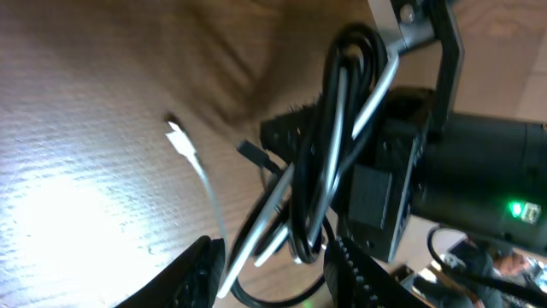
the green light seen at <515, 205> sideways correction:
right by 93 mm
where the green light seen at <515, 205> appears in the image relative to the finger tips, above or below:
above
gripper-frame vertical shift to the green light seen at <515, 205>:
up by 8 mm
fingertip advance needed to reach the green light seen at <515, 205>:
15 mm
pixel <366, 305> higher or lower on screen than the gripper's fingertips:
lower
